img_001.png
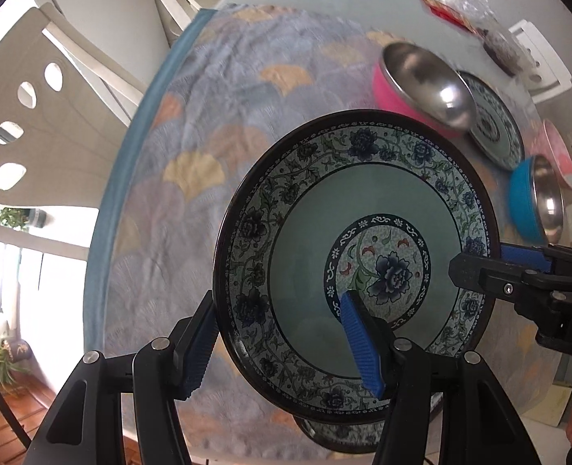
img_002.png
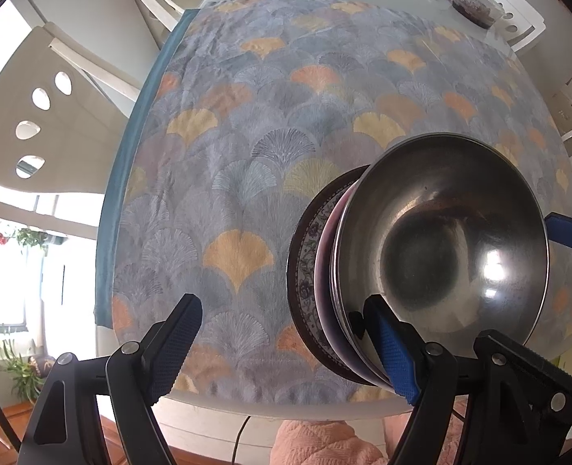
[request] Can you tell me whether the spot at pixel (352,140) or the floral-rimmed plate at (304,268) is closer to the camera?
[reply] The floral-rimmed plate at (304,268) is closer to the camera.
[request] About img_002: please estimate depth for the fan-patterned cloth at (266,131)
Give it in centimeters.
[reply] Looks like 20.3 cm.
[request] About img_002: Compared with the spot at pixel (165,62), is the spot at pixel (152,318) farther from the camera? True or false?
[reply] False.
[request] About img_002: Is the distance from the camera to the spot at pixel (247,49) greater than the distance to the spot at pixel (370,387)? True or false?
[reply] True.
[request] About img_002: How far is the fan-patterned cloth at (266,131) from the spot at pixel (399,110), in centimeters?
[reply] roughly 14.0 cm
